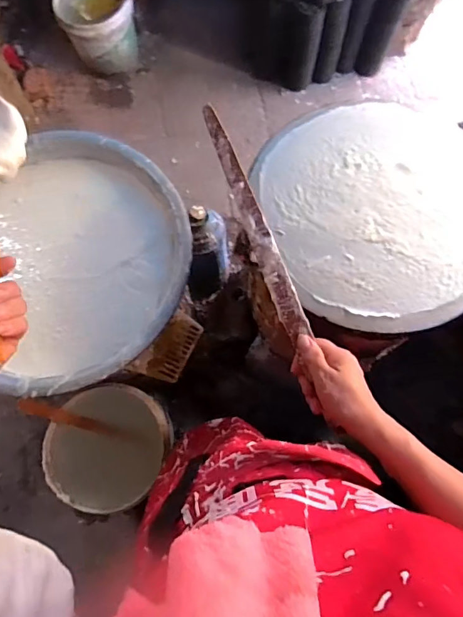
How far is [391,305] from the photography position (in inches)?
23.61

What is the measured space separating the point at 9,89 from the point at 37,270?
1.036m

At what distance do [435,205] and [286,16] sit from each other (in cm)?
112.9

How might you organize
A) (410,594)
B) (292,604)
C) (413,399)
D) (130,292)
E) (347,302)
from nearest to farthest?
1. (292,604)
2. (410,594)
3. (347,302)
4. (130,292)
5. (413,399)

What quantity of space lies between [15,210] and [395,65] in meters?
1.532

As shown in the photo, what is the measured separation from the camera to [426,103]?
1.673 metres

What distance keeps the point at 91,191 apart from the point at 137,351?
346 millimetres

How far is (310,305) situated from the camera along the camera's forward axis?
2.021 ft

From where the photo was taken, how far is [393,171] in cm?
63.6

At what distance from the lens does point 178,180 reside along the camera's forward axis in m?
1.629

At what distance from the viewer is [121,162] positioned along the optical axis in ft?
2.780

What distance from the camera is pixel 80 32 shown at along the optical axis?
1486 millimetres

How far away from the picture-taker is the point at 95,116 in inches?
65.51

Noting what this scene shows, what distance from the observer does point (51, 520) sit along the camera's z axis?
1.330m

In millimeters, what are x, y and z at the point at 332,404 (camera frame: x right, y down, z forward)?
(108, 101, 476)

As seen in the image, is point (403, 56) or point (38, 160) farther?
point (403, 56)

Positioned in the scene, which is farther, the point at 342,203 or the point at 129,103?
the point at 129,103

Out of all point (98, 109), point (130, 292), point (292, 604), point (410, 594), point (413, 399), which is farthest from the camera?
point (98, 109)

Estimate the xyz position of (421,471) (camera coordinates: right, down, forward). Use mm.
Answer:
(181, 154, 427)

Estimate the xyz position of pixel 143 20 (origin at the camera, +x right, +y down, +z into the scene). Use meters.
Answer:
(-0.392, -1.290, 1.912)

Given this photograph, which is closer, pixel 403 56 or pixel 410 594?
pixel 410 594

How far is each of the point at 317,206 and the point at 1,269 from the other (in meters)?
0.423

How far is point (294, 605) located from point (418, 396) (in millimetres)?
1362
